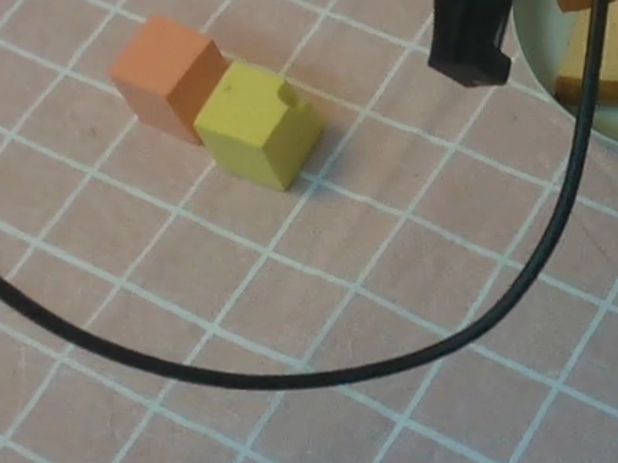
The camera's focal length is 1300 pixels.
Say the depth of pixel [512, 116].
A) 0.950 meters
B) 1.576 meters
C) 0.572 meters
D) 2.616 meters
C)
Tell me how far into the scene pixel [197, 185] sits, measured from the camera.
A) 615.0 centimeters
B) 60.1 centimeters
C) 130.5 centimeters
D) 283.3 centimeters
B)
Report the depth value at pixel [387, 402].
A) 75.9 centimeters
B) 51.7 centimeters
B)
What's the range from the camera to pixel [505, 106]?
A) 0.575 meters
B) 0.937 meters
A)
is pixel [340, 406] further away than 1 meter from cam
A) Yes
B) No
B)
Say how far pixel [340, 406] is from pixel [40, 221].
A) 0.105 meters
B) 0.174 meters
B)
